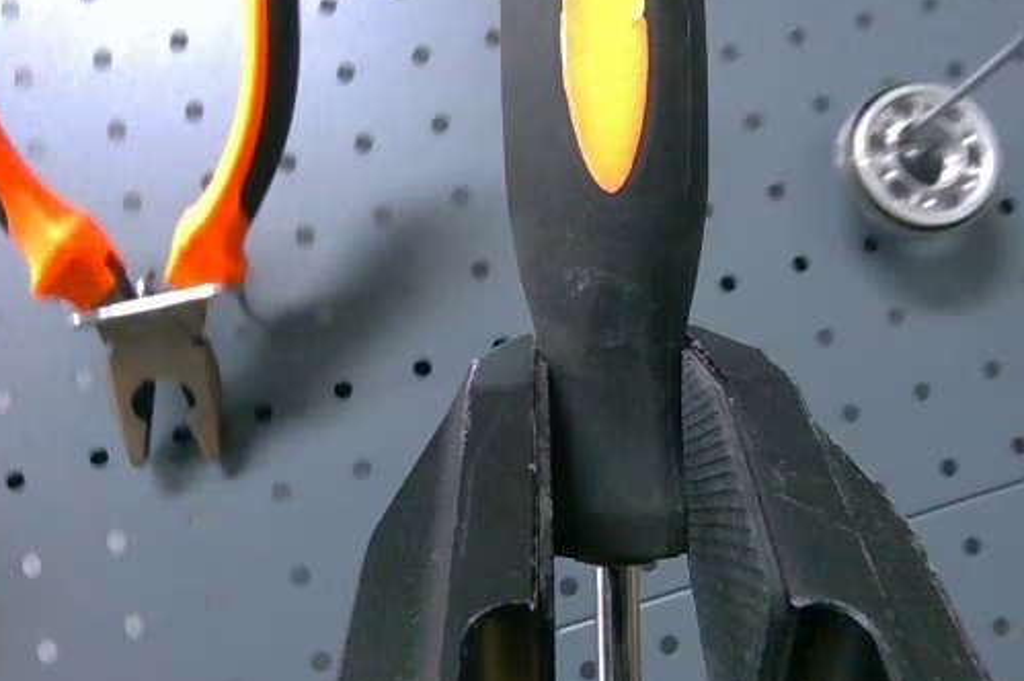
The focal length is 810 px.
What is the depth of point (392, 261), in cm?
25.3
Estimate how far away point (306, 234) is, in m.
0.25
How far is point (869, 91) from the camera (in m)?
0.27
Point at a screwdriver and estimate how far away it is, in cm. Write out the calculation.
Position in the image: (598, 161)
Edge pixels: (524, 286), (694, 283)
Size in the image = sqrt((694 - 524)^2 + (286 - 283)^2) = 170 px
Actual size: about 1.9 cm
Distance from the camera = focal length * actual size / size in the image = 810 * 1.9 / 170 = 9.1 cm
